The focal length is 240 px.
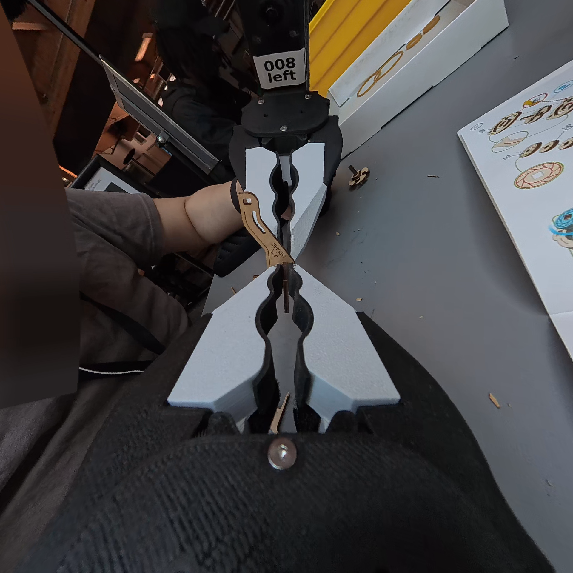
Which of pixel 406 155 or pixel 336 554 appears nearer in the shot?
pixel 336 554

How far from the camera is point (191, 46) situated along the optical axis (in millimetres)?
840

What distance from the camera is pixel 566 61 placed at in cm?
14.2

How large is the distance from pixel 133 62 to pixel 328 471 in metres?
6.177

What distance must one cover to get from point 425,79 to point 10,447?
1.626ft

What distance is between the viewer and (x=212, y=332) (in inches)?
3.40

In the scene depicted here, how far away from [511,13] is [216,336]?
1.136 ft

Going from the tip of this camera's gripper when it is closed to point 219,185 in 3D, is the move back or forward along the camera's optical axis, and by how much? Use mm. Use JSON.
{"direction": "forward", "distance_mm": 227}

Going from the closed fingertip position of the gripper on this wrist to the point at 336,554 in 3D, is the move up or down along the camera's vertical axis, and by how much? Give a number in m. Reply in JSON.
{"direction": "down", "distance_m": 0.056}

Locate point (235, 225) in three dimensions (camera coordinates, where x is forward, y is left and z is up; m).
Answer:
(0.387, 0.081, 0.098)

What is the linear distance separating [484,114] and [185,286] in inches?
121.79

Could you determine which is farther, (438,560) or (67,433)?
(67,433)

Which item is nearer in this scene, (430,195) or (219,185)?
(430,195)

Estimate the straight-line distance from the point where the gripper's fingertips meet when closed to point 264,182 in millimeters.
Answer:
71

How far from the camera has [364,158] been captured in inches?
10.24

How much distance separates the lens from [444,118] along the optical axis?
0.647ft

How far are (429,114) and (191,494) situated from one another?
0.296 meters

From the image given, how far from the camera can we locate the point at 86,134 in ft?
14.941

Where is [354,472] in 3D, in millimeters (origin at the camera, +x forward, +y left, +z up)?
(47, -13, -37)

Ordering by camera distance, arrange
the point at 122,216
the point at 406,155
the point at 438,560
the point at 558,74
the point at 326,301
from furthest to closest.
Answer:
the point at 122,216 > the point at 406,155 > the point at 558,74 > the point at 326,301 > the point at 438,560

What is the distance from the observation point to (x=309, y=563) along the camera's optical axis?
3.7cm

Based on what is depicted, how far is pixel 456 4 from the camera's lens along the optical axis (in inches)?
11.08

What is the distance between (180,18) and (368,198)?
112.9 centimetres

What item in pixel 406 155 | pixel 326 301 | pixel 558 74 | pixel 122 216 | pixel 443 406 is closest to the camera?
pixel 443 406

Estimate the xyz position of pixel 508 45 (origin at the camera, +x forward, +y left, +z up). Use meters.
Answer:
(0.186, -0.171, 0.187)

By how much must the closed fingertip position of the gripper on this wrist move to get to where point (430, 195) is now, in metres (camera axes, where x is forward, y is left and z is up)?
(0.014, -0.102, 0.050)

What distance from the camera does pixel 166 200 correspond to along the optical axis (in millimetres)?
402
